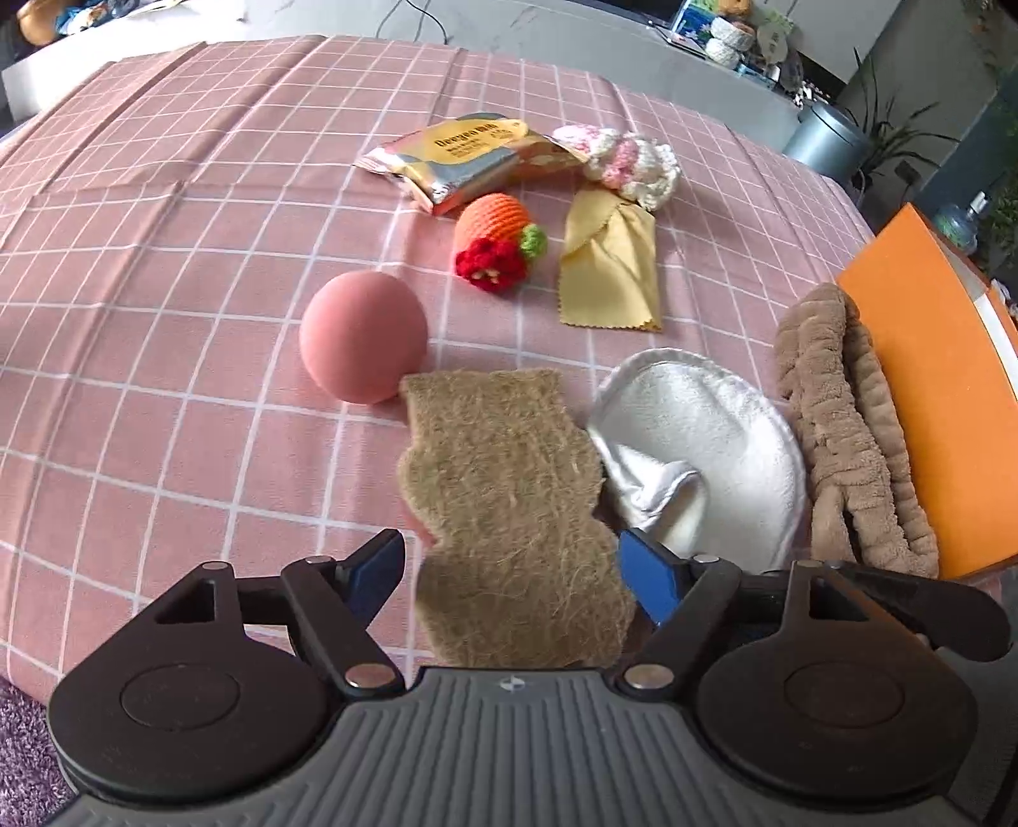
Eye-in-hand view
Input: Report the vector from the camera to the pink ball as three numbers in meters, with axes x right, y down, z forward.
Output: (-0.054, -0.037, 0.168)
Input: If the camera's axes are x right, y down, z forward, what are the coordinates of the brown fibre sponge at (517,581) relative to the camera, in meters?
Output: (0.002, 0.051, 0.150)
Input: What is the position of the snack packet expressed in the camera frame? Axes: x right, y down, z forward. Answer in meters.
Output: (-0.038, -0.152, 0.246)
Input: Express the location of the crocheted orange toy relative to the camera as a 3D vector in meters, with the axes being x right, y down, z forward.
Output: (-0.008, -0.089, 0.218)
